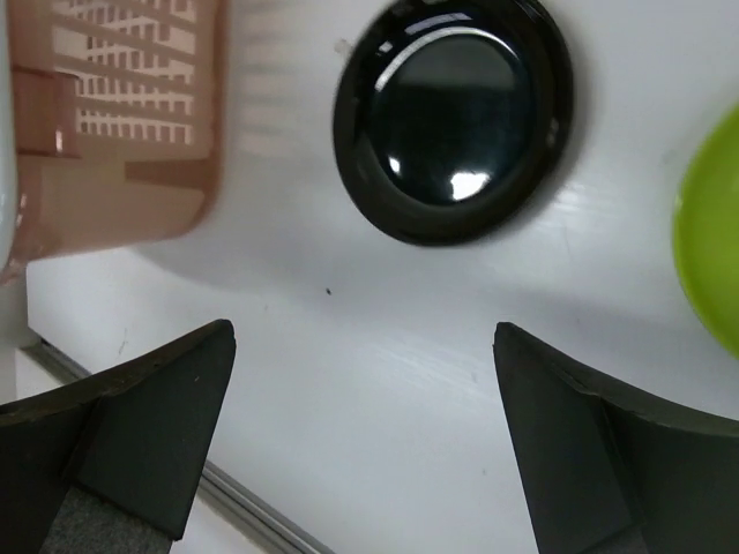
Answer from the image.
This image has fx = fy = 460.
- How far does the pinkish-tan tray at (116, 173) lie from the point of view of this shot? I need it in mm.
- About 301 mm.
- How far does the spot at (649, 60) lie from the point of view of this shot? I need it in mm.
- About 214 mm.
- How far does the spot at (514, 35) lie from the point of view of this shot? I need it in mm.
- About 231 mm.
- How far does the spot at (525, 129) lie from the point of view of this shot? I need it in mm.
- About 237 mm.
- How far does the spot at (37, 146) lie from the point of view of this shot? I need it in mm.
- About 247 mm.
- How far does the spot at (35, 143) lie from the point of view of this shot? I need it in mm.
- About 246 mm.
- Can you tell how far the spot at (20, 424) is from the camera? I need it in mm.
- I'd estimate 66 mm.
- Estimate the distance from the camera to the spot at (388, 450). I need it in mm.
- It's about 327 mm away.
